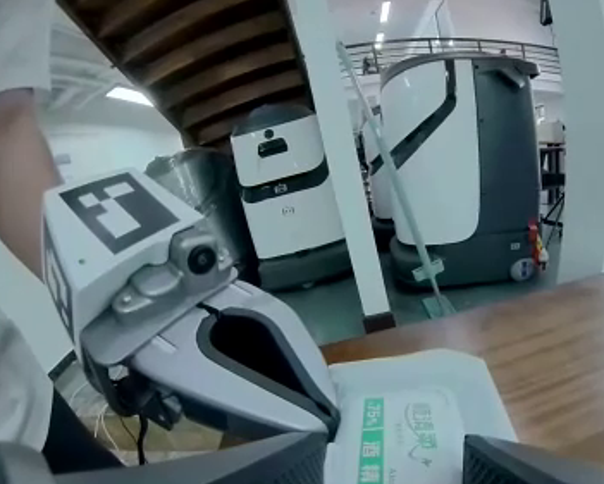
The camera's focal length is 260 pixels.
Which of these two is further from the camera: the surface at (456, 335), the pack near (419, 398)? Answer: surface at (456, 335)
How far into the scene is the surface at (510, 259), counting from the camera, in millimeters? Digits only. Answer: 923
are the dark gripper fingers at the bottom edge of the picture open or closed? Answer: they're open, with a clear gap between them.
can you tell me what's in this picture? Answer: a white and grey gripper with a black and white marker on it reaches toward a white pack with green print on a wooden table, with big white and dark grey machines and a staircase behind.
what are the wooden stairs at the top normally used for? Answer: they're for walking up and down between floors.
